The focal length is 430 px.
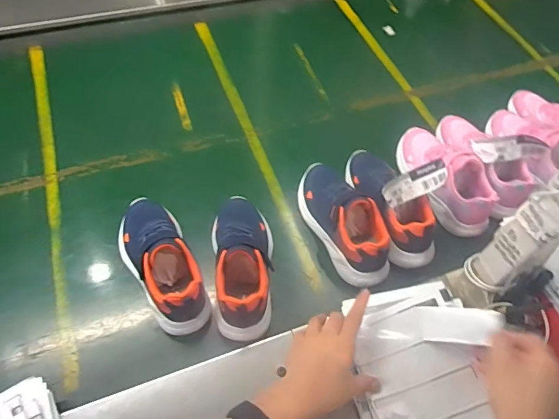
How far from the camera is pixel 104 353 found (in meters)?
0.573

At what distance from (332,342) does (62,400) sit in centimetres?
34.2

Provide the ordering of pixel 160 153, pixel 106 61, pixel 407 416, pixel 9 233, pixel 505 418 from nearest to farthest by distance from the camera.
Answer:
pixel 505 418 → pixel 407 416 → pixel 9 233 → pixel 160 153 → pixel 106 61

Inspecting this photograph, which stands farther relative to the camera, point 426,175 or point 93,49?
point 93,49

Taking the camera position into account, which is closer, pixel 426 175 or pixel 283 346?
pixel 283 346

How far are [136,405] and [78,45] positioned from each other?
737 millimetres

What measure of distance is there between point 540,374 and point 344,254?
27.6 cm

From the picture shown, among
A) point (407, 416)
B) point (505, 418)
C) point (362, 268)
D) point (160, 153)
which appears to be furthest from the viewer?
point (160, 153)

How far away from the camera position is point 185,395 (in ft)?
1.707

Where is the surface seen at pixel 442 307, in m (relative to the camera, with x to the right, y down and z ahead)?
(0.203, 0.122, 0.541)

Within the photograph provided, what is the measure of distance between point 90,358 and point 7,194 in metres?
0.316

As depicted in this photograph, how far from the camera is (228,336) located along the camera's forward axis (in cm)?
57.5

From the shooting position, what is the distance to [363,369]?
54.2cm

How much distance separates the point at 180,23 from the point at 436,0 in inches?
33.63

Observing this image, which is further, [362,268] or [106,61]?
[106,61]

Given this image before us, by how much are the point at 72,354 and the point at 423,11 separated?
133.9 cm

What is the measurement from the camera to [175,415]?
1.677 feet

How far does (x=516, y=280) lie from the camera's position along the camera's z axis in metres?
0.516

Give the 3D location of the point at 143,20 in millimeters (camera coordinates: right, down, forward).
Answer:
(-299, -414, 951)

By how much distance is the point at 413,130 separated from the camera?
0.780m

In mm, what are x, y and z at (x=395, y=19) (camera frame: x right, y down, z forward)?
(350, -574, 1308)

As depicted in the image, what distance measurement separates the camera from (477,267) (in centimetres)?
56.2

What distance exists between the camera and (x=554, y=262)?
0.532m
